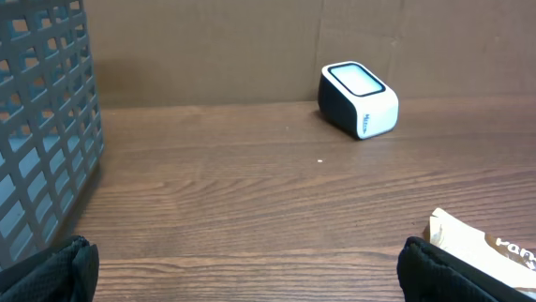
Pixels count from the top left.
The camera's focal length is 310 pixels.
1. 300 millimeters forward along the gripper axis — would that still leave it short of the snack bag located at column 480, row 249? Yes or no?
No
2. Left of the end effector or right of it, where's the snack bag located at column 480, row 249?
Right
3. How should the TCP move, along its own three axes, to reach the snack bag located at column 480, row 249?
207 millimeters to the right; 120 millimeters down; 121 millimeters forward
